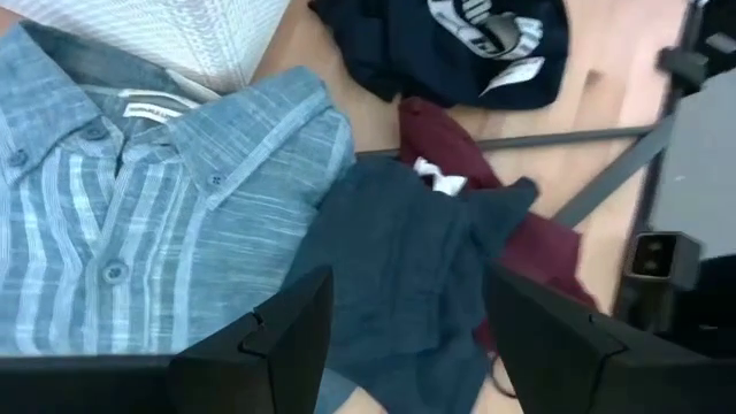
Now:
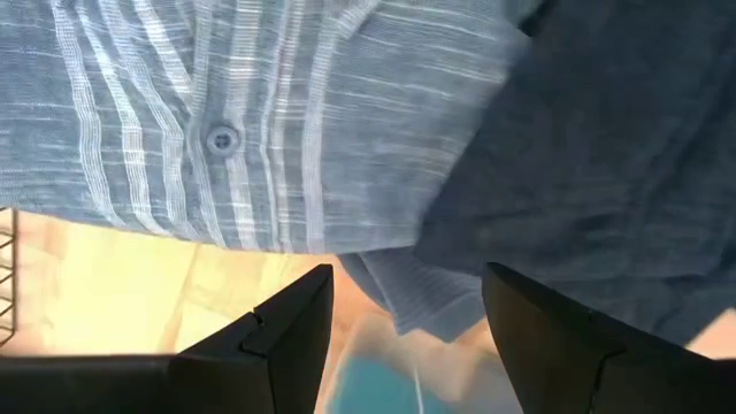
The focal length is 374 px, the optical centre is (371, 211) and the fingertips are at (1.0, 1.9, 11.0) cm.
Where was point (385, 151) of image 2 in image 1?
[237, 279]
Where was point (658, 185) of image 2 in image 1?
[391, 289]
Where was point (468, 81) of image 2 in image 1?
[285, 234]
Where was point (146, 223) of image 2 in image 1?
[22, 345]
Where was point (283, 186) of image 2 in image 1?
[157, 307]
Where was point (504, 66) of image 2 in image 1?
[305, 227]
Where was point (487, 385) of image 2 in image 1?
out of view
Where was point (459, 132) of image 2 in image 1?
[282, 265]
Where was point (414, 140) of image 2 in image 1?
[255, 272]
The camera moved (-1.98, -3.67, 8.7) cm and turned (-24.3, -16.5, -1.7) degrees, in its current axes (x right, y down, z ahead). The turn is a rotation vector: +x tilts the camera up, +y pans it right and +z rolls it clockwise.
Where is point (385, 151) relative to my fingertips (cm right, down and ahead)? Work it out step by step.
Match in image 1: (237, 279)
Lens distortion: small
Without the rotation = (237, 279) rotated by (24.3, 16.5, 1.7) degrees = (351, 115)
Parallax in y = 115 - 151 = -36 px
Pixels from centre = 115 - 211 = -96 px
Depth = (focal length × move down - pixels from centre × move ahead) / parallax = (374 × (-3.67) - (-96) × 8.7) / (-36) = (-1372.58 - (-835.2)) / (-36) = -537.38 / (-36) = 14.9 cm
Right of the camera = (x - centre x) × depth / focal length = (385 - 371) × 14.9 / 374 = 0.6 cm
Down from the camera = (y - centre y) × depth / focal length = (151 - 211) × 14.9 / 374 = -2.4 cm
From the fingertips = (right, down, depth) - fingertips = (0.6, -2.4, 14.9) - (1.0, 1.9, 11.0) = (-0.4, -4.3, 3.9) cm
Would the fingertips close on that exact spot? no
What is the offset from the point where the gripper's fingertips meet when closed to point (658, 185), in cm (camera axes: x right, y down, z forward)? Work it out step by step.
Match in image 1: (391, 289)
Lens distortion: small
Without the rotation = (391, 289) rotated by (24.3, 16.5, 1.7) degrees = (506, 129)
Parallax in x = 506 - 658 = -152 px
Pixels from centre = 506 - 371 = 135 px
Depth = (focal length × move right - pixels from centre × move ahead) / parallax = (374 × (-1.98) - 135 × 8.7) / (-152) = (-740.52 - 1174.5) / (-152) = -1915.02 / (-152) = 12.6 cm
Right of the camera = (x - centre x) × depth / focal length = (658 - 371) × 12.6 / 374 = 9.7 cm
Down from the camera = (y - centre y) × depth / focal length = (185 - 211) × 12.6 / 374 = -0.9 cm
From the fingertips = (right, down, depth) - fingertips = (9.7, -0.9, 12.6) - (1.0, 1.9, 11.0) = (8.7, -2.8, 1.6) cm
Would the fingertips close on that exact spot? no
